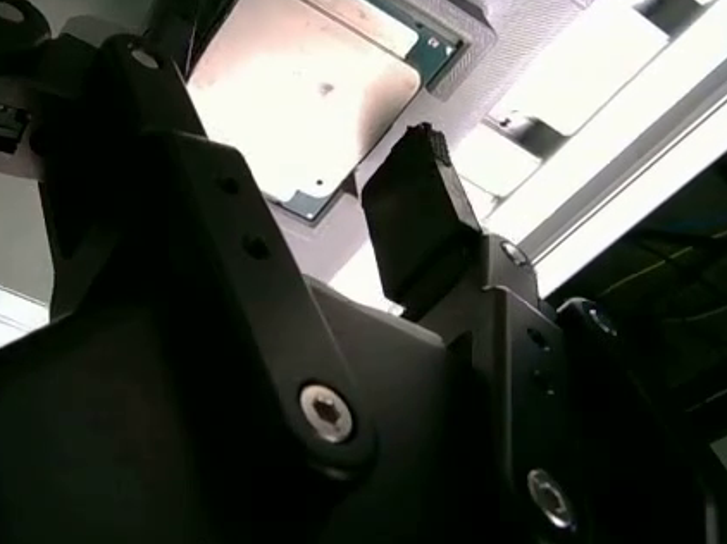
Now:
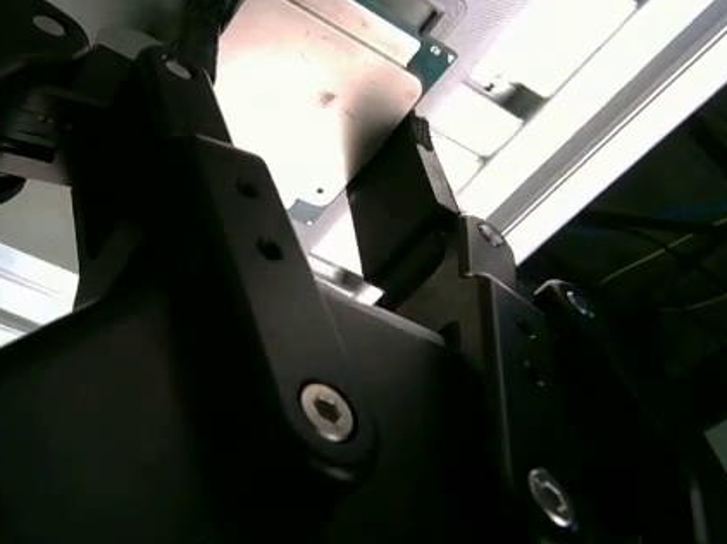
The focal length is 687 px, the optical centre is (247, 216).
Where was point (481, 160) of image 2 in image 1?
[496, 200]
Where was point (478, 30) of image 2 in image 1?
[505, 59]
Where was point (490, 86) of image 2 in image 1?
[506, 121]
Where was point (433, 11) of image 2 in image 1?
[459, 40]
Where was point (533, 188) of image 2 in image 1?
[556, 224]
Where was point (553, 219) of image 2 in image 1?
[577, 256]
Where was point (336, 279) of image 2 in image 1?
hidden
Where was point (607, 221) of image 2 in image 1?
hidden
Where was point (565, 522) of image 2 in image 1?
on the gripper
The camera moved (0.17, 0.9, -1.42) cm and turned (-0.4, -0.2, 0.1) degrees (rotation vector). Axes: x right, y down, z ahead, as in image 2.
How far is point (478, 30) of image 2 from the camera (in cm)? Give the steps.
Same point in image 1: (505, 59)
Lens distortion: small
With the camera's turn undone = (505, 59) rotated by (0.4, 0.2, -0.1) degrees = (508, 53)
Disparity in x = 508 - 478 = 30 px
Pixels from centre = 508 - 247 = 261 px
Depth = (focal length * move right - pixels from centre * move ahead) / disparity = (687 * 0.17 - 261 * (-1.42)) / 30 = (116.79 - (-370.62)) / 30 = 487.41 / 30 = 16.2 cm
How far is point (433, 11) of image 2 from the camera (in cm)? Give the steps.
Same point in image 1: (459, 40)
Lens distortion: small
With the camera's turn undone = (459, 40) rotated by (0.4, 0.2, -0.1) degrees = (462, 34)
Disparity in x = 462 - 433 = 29 px
Pixels from centre = 462 - 247 = 215 px
Depth = (focal length * move right - pixels from centre * move ahead) / disparity = (687 * 0.17 - 215 * (-1.42)) / 29 = (116.79 - (-305.3)) / 29 = 422.09 / 29 = 14.6 cm
